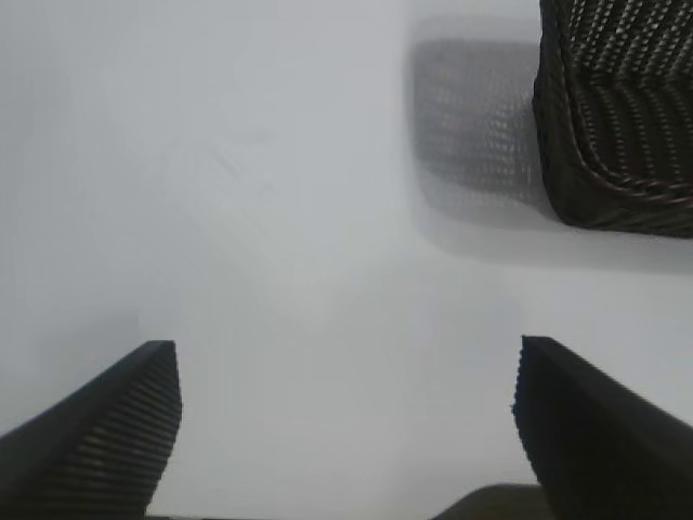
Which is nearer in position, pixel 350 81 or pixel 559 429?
pixel 559 429

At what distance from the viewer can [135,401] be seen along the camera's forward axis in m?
0.090

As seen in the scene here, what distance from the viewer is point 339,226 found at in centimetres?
39.3

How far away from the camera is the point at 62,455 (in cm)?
7.0

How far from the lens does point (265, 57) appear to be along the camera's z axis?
465 mm

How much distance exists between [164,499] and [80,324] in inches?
4.67

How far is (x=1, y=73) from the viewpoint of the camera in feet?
1.435

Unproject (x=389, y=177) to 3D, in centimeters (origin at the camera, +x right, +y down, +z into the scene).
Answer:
(2.7, -5.1, 41.6)

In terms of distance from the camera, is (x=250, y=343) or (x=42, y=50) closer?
(x=250, y=343)

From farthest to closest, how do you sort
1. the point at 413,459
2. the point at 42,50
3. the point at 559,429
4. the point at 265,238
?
1. the point at 42,50
2. the point at 265,238
3. the point at 413,459
4. the point at 559,429

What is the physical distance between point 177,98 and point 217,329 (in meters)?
0.197

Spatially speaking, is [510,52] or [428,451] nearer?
[428,451]

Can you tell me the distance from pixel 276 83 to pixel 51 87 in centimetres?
17.2

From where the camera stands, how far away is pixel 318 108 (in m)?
0.443

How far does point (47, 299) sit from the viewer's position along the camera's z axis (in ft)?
1.155

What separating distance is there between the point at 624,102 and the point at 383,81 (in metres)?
0.195

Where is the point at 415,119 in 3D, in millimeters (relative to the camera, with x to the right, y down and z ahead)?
(49, -100, 445)

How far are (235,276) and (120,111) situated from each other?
0.169m

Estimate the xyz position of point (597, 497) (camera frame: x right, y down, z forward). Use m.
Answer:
(0.043, 0.044, 0.099)

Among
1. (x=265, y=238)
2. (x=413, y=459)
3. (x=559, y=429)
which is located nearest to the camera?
(x=559, y=429)

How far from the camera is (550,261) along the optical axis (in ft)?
1.280

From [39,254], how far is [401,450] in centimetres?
26.1

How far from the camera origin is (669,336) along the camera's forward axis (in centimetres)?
36.9
